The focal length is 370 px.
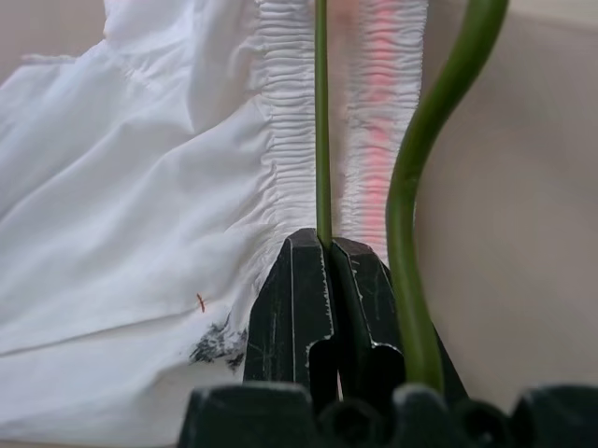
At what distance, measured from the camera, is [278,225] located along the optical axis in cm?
12.1

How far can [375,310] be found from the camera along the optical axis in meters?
0.061

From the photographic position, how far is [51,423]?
169 mm

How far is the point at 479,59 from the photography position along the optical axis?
0.059 meters

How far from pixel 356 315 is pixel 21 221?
0.214 metres

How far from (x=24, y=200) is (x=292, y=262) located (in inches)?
7.97

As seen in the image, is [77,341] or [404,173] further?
[77,341]

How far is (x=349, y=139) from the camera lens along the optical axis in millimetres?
116

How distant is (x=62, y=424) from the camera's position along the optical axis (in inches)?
6.61

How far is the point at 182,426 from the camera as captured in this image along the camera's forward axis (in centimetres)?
4.7

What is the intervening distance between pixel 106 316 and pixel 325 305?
0.447 feet

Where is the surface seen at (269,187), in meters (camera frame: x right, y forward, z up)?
(-0.010, 0.126, 0.012)

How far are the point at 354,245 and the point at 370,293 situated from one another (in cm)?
1.7

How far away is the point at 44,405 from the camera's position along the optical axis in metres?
0.171

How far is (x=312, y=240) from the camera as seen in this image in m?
0.083

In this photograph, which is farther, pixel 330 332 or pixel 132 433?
pixel 132 433

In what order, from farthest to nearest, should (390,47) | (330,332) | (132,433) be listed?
(132,433), (390,47), (330,332)

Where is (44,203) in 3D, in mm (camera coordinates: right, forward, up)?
(-134, 194, 10)

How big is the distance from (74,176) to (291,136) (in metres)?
0.131

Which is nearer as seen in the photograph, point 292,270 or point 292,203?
point 292,270

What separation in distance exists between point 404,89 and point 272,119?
42 mm

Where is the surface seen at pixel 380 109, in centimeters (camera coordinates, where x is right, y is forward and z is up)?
(2.5, 11.4, 3.5)

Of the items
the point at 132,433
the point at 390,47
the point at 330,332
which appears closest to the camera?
the point at 330,332
